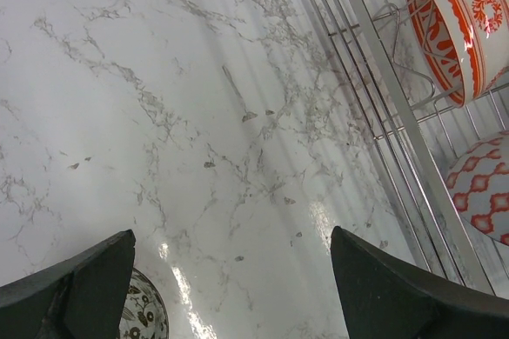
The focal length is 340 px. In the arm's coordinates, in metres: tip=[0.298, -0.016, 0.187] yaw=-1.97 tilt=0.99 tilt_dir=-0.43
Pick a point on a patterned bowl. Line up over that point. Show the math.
Patterned bowl: at (477, 182)
Where the gripper would land: (225, 234)
Gap right in the image ≈ 0.199 m
Gap up in the image ≈ 0.041 m
Image right, in the arm's axes = (cos(yaw), sin(yaw)) = (cos(-1.97), sin(-1.97)) = (-0.389, -0.921)
Image up, in the arm's axes = (-sin(yaw), cos(yaw)) = (0.921, -0.389)
Move = gap right × image right + gap up × image up = 0.199 × (-0.389, -0.921) + 0.041 × (0.921, -0.389) = (-0.040, -0.199) m
Goal = tip + move = (0.298, -0.016) + (-0.040, -0.199) = (0.258, -0.215) m
Distance to move = √((-0.040)² + (-0.199)²) = 0.203 m
Lined up before the move (within 0.02 m)? 0.203 ≥ 0.02, so no
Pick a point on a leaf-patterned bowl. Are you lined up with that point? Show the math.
Leaf-patterned bowl: at (142, 338)
Where the gripper would land: (225, 234)
Gap right in the image ≈ -0.073 m
Gap up in the image ≈ -0.090 m
Image right, in the arm's axes = (cos(yaw), sin(yaw)) = (cos(-1.97), sin(-1.97)) = (-0.389, -0.921)
Image up, in the arm's axes = (-sin(yaw), cos(yaw)) = (0.921, -0.389)
Move = gap right × image right + gap up × image up = -0.073 × (-0.389, -0.921) + (-0.090) × (0.921, -0.389) = (-0.054, 0.102) m
Goal = tip + move = (0.298, -0.016) + (-0.054, 0.102) = (0.244, 0.086) m
Distance to move = √((-0.054)² + 0.102²) = 0.115 m
Lined up (within 0.02 m)? 0.115 ≥ 0.02, so no
